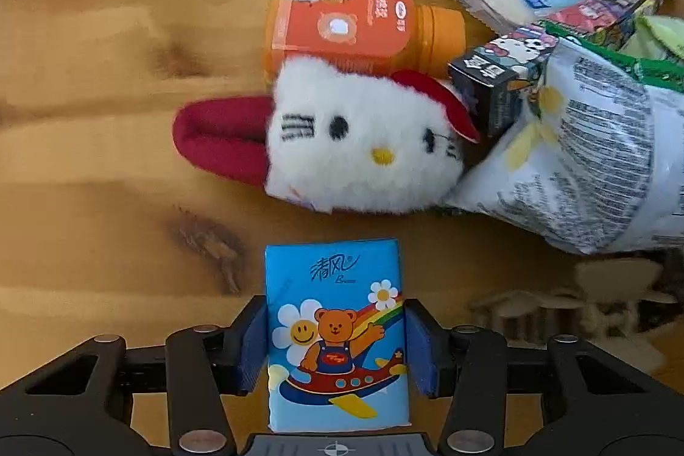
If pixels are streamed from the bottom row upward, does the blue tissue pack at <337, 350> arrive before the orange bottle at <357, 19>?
yes
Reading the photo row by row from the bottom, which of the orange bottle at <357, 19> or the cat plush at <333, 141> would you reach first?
the cat plush
